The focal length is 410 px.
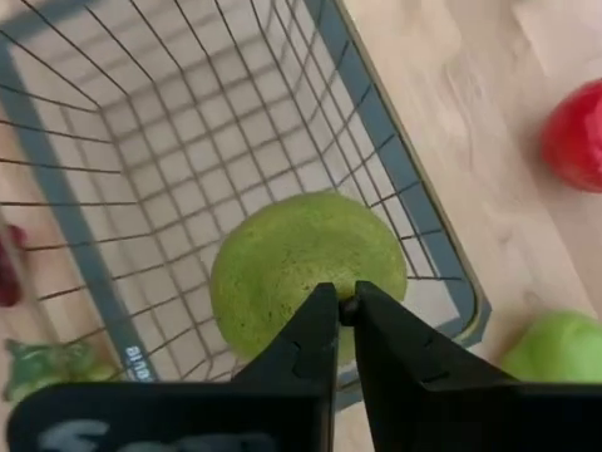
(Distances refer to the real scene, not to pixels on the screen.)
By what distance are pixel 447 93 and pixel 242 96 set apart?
16.9 cm

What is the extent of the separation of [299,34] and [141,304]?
0.855 feet

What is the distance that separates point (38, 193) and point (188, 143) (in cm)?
13.6

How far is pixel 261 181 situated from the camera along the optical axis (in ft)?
1.10

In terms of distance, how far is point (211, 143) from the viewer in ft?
1.11

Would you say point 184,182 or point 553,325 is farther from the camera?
point 184,182

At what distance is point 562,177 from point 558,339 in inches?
4.58

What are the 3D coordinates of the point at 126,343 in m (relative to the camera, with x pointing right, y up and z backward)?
(-0.146, -0.098, -0.336)

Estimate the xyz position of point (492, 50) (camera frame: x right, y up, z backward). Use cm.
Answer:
(15.7, 14.4, -33.2)

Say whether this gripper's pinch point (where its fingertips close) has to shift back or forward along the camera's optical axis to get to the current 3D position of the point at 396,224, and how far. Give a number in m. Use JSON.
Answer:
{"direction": "forward", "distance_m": 0.222}

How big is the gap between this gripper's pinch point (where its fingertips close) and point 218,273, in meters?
0.06

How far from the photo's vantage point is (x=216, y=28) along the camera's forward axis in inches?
13.43

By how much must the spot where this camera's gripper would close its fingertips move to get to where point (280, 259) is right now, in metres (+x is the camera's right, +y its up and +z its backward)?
(-0.018, 0.008, -0.028)

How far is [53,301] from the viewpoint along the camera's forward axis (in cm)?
34.1

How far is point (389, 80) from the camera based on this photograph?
13.17 inches

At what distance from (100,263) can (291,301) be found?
26.8cm

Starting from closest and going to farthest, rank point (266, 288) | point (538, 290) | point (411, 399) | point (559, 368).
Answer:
point (411, 399)
point (266, 288)
point (559, 368)
point (538, 290)

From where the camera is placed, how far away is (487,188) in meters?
0.33

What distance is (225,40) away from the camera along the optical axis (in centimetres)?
34.1

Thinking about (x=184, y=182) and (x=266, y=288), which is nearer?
(x=266, y=288)

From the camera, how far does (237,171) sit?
0.34 meters

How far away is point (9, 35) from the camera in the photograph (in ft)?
1.14

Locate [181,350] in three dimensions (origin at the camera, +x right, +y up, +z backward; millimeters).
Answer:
(-99, -103, -334)

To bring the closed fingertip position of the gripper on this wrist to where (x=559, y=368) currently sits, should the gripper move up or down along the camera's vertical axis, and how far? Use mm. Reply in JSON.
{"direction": "down", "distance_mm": 76}

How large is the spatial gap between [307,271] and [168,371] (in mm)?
255

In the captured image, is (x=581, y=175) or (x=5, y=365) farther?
(x=5, y=365)

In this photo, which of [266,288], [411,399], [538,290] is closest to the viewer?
[411,399]
